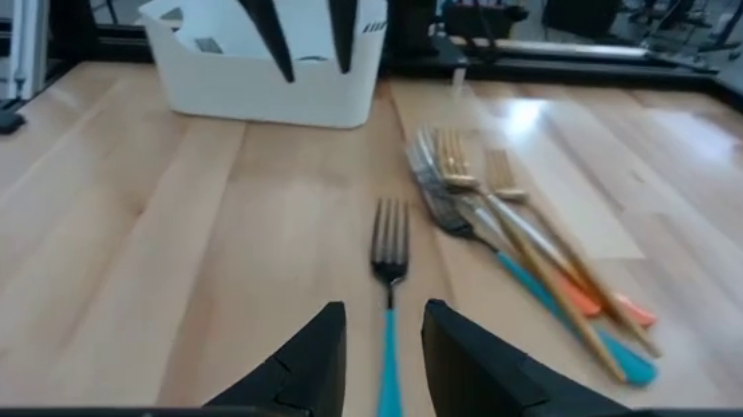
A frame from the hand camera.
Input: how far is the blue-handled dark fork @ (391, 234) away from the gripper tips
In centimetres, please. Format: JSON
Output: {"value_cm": 16.4}
